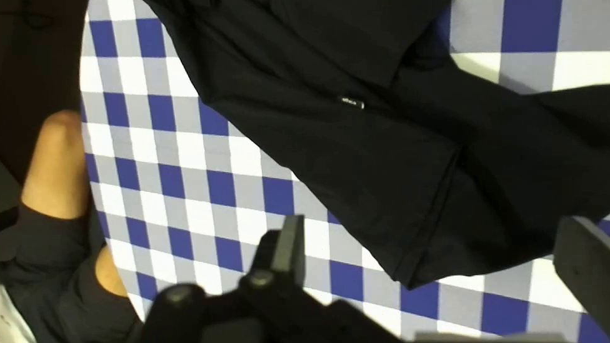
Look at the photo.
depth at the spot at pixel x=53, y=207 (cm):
114.1
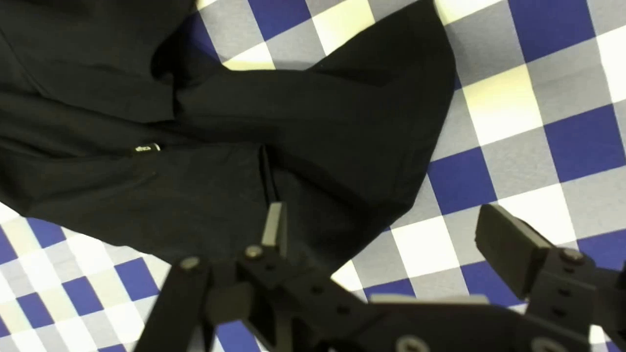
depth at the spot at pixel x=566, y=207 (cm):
25.0
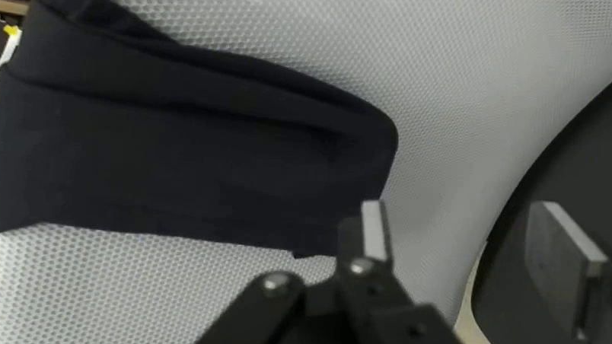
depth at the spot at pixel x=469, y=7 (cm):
36.3
